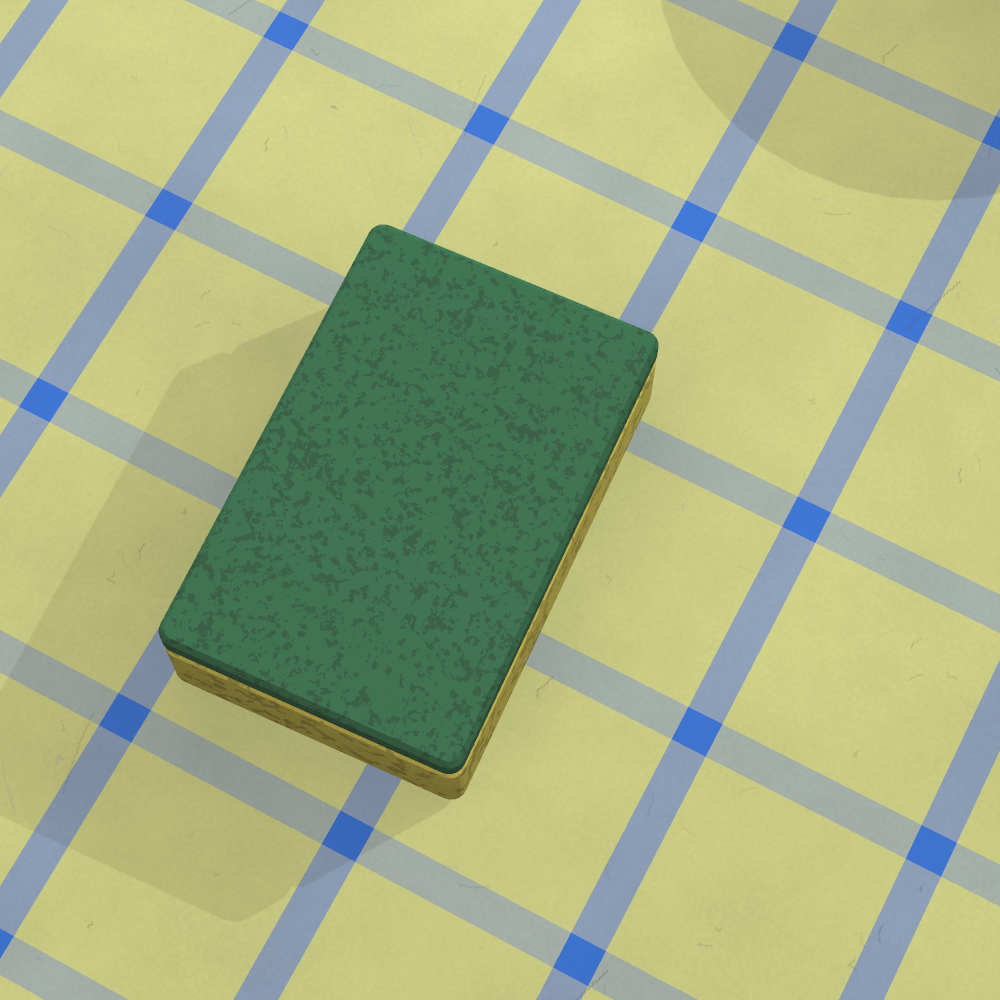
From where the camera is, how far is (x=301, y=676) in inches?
15.84

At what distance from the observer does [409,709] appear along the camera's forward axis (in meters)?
0.40

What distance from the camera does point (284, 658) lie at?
40.3cm

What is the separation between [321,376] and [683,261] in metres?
0.08

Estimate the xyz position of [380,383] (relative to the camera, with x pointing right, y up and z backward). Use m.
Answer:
(-0.022, 0.022, -0.422)

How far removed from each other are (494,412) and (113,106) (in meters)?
0.12

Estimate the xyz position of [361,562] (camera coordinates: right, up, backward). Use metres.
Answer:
(-0.025, -0.011, -0.410)

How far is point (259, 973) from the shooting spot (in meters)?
0.41

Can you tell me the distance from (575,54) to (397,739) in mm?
160

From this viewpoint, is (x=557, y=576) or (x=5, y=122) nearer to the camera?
(x=557, y=576)

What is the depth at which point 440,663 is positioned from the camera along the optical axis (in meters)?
0.40

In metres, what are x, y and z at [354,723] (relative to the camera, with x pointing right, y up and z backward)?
(-0.025, -0.039, -0.400)

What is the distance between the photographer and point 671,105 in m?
0.47

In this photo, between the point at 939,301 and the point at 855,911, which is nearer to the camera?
the point at 855,911

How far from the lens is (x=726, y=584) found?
436 mm

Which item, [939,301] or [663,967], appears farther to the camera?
[939,301]

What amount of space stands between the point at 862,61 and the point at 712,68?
3.1 cm

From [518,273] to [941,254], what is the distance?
0.280ft

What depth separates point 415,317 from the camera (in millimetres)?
427

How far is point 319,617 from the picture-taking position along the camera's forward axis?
1.333ft
